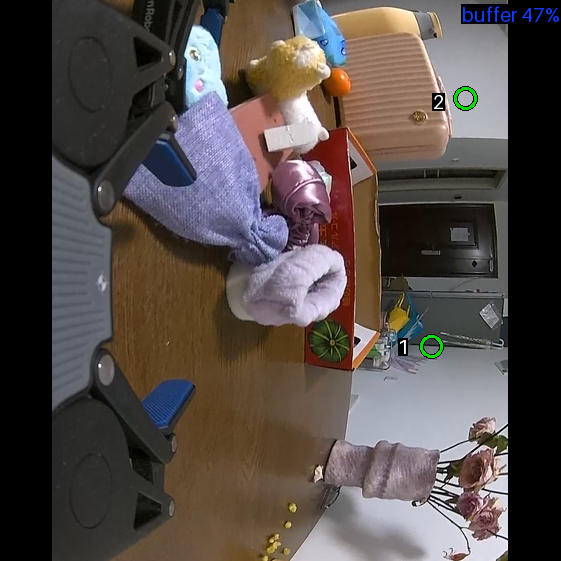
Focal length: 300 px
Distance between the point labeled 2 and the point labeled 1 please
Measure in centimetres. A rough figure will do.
252
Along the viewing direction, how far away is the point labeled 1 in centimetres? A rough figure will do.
268
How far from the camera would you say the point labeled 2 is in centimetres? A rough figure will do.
206
